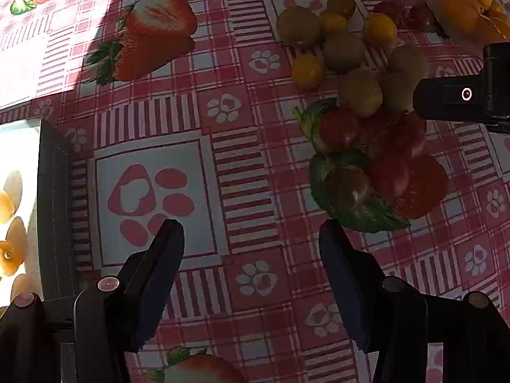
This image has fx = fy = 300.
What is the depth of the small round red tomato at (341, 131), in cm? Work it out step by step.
Physical size ≈ 2.1 cm
Edges: (324, 114), (353, 143)
Apparent size = sqrt((353 - 324)^2 + (143 - 114)^2) = 41 px
Distance = focal length * physical size / apparent size = 300 * 2.1 / 41 = 15.4 cm
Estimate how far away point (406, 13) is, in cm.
19.9
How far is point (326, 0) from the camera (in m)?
0.201
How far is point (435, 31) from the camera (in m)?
0.192
